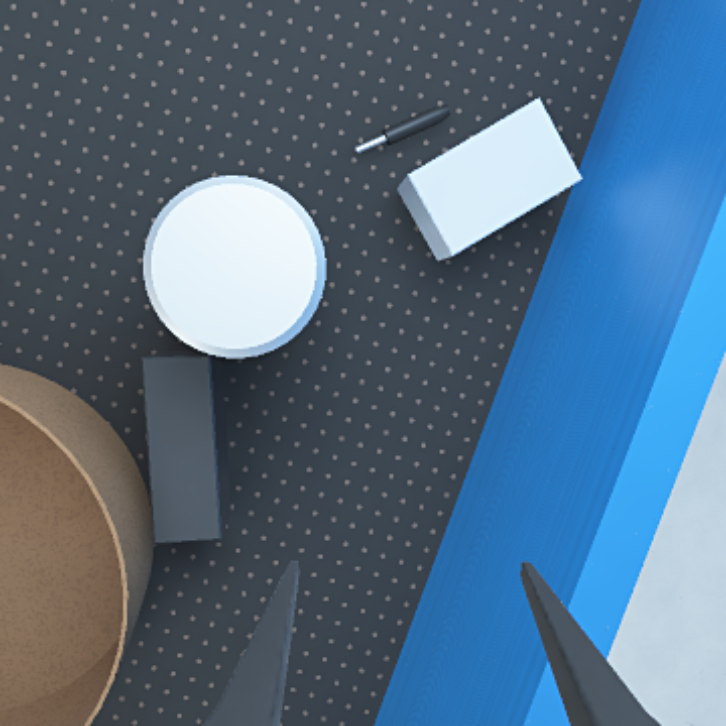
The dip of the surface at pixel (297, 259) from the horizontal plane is 0 degrees.
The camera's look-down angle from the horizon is 83 degrees.
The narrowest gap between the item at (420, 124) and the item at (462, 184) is 0.019 metres.
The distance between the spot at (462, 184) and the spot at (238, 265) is 0.133 metres.
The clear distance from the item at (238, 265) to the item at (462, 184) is 0.057 metres.
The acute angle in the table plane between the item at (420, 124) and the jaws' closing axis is 24 degrees.
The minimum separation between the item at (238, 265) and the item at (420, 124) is 0.052 metres.
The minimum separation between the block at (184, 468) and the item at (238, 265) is 0.007 metres.
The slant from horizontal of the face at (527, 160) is 0 degrees.
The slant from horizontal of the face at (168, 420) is 0 degrees.
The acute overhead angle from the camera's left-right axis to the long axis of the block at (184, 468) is 88 degrees.
